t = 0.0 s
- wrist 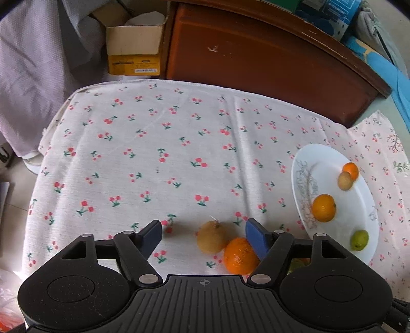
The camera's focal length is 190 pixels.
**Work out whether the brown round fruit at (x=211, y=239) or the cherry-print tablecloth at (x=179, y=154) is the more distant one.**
The cherry-print tablecloth is further away.

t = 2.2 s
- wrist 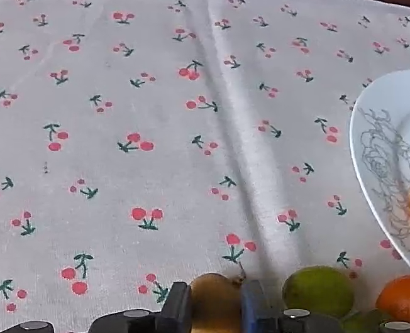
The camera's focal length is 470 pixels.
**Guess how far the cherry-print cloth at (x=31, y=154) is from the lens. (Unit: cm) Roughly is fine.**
I'd estimate 22 cm.

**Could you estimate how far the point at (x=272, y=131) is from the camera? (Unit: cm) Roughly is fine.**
That's 26 cm.

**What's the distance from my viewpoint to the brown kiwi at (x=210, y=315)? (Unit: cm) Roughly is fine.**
The camera is 15 cm from the brown kiwi at (x=210, y=315).

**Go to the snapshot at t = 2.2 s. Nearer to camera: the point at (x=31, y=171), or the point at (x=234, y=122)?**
The point at (x=31, y=171), by the look of it.

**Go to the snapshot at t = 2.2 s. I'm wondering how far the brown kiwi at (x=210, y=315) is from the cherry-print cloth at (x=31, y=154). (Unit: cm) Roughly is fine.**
Roughly 13 cm.

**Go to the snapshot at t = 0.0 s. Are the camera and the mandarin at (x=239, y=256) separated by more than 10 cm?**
yes

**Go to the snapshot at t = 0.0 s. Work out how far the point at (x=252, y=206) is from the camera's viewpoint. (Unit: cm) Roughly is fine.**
Its depth is about 20 cm.

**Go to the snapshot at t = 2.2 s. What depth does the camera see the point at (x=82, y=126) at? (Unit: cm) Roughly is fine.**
Estimated at 24 cm.

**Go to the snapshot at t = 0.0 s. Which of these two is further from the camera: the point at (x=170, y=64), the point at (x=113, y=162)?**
Probably the point at (x=170, y=64).

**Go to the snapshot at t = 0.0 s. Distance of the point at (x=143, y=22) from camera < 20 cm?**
no

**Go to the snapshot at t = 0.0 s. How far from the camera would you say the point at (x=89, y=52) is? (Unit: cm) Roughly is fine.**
I'd estimate 29 cm.

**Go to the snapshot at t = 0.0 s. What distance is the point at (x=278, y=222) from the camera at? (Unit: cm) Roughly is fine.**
20 cm from the camera.

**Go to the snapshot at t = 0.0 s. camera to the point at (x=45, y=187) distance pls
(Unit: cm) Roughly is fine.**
About 15 cm from the camera.

